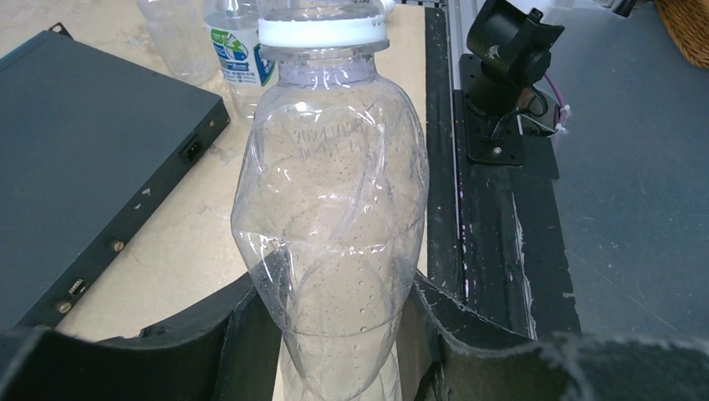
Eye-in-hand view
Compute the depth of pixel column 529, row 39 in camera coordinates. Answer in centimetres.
approximately 35.5 centimetres
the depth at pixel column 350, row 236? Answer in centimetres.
approximately 8.6 centimetres
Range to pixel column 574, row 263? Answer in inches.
approximately 15.3 inches
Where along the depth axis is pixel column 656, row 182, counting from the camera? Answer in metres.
approximately 0.446 metres
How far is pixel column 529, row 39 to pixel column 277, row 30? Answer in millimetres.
approximately 354 millimetres
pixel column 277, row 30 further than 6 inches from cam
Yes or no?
no
